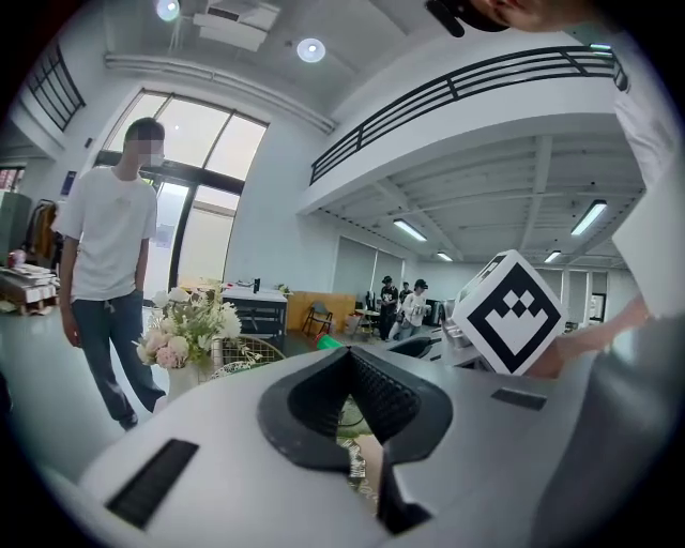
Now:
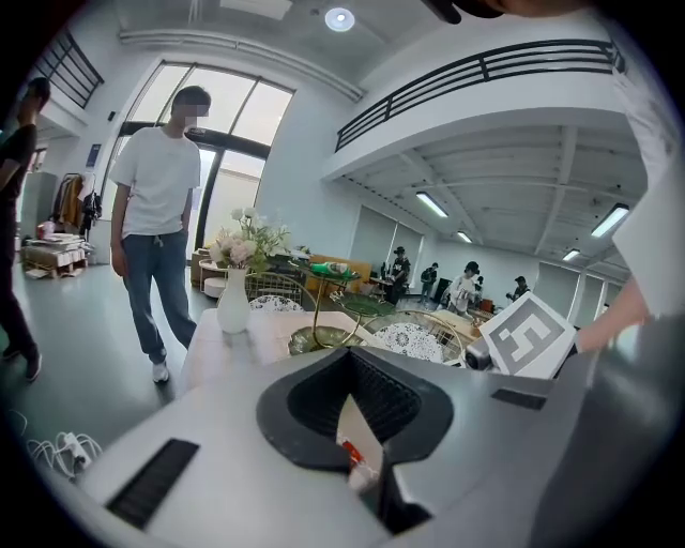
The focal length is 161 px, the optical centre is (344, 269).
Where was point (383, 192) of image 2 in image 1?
[360, 221]
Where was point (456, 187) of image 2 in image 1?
[432, 211]
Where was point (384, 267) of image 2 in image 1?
[369, 295]
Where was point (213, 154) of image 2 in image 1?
[186, 190]
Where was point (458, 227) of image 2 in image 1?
[437, 248]
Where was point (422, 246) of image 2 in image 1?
[403, 271]
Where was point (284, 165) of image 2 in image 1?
[259, 200]
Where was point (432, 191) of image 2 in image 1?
[409, 217]
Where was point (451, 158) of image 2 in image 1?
[425, 183]
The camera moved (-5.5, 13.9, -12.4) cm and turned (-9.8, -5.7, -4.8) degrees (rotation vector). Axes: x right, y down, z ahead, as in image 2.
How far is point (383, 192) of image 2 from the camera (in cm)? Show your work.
Same point in image 1: (360, 221)
Lens distortion: small
With the camera's turn undone = (360, 221) rotated by (9.8, 5.7, 4.8) degrees = (384, 190)
Shift in y = 190 - 192 = -2 px, too small to triangulate
Estimated depth ≈ 386.3 cm
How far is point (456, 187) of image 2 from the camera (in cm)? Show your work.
Same point in image 1: (432, 211)
Lens distortion: too large to triangulate
Estimated depth ≈ 253.5 cm
